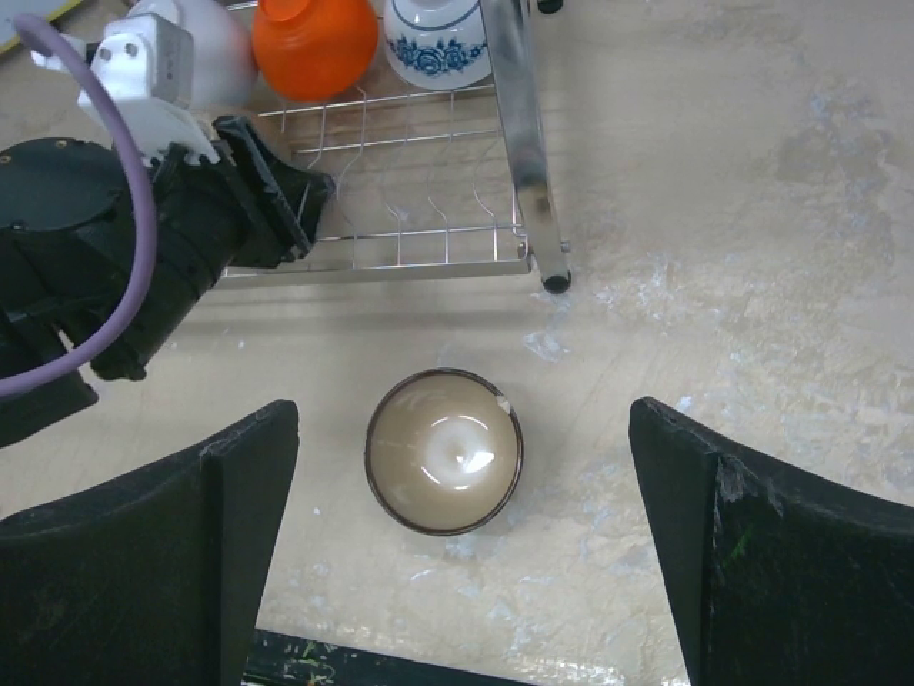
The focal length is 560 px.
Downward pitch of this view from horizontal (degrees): 71
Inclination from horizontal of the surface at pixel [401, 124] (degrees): 0
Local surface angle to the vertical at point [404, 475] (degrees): 17
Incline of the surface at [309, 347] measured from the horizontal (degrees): 0
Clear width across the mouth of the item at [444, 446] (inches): 4.0
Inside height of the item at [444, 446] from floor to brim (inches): 2.2
